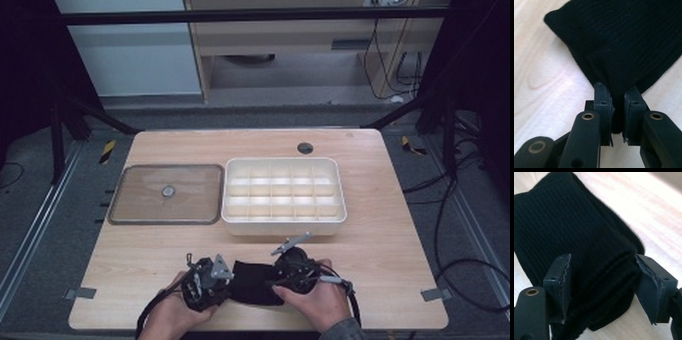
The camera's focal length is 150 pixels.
Q1. Tell me the distance from the viewpoint to the bunched cloth at (561,224). Answer in a sentence.
A1. Looking through the camera, the bunched cloth at (561,224) is about 113 millimeters away.

Q2. Is the spot at pixel (634,243) nearer the camera than the spot at pixel (578,293) is? Yes or no?
A2. no

Q3. Find the distance between the spot at pixel (526,186) and the camera. Answer in a sentence.
A3. The depth of the spot at pixel (526,186) is 160 millimeters.

Q4. As seen in the photo, which lies farther from the camera: the spot at pixel (554,252) or the spot at pixel (554,270)? Answer in a sentence.
A4. Between the spot at pixel (554,252) and the spot at pixel (554,270), the more distant from the lens is the spot at pixel (554,252).

